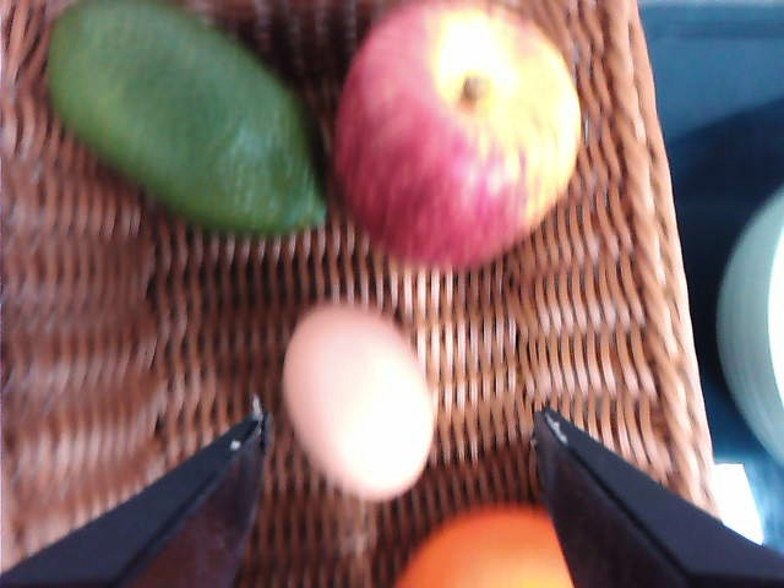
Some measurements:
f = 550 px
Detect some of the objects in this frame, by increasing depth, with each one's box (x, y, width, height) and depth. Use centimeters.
- red apple: [336, 2, 245, 266]; 13.9 cm
- green cucumber: [49, 0, 277, 234]; 14.1 cm
- brown egg: [283, 305, 152, 195]; 15.8 cm
- orange fruit: [396, 506, 177, 82]; 15.8 cm
- brown wicker basket: [0, 0, 712, 586]; 17.9 cm
- pale green bowl: [717, 189, 67, 275]; 18.9 cm

